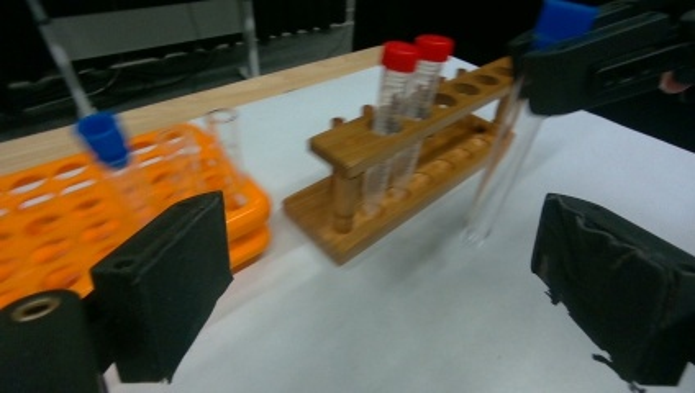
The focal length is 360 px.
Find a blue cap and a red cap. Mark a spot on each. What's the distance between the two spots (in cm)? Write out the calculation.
Blue cap: pixel (100, 131), depth ≈ 14.0 cm
Red cap: pixel (399, 58), depth ≈ 19.0 cm
Offset across the image ≈ 13.4 cm
Depth offset = 19.0 − 14.0 = 5.0 cm
Straight-line distance = √(offset across the image² + depth offset²) = √(13.4² + 5.0²) = 14.3 cm
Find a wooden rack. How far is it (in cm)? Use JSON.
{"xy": [454, 135], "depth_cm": 35.3}
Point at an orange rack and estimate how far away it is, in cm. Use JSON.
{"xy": [66, 220], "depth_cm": 19.7}
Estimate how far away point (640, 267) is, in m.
0.060
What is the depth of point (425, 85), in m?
0.219
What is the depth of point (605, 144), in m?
0.385
